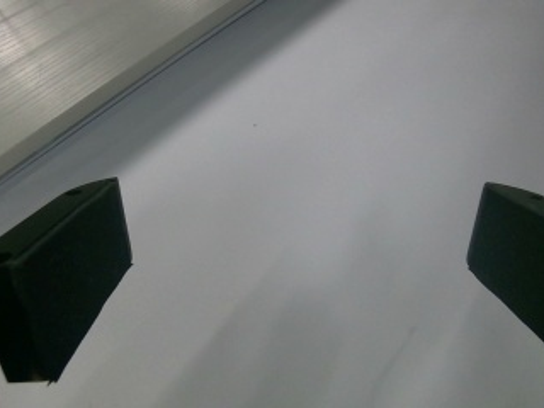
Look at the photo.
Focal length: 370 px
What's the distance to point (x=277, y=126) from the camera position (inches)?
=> 7.7 inches.
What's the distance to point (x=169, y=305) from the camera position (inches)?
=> 5.7 inches.
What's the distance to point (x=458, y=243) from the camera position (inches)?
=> 5.9 inches.
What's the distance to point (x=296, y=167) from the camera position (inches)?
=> 7.0 inches.
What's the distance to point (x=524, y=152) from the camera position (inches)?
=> 6.8 inches.
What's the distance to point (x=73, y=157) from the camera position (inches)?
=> 7.6 inches.
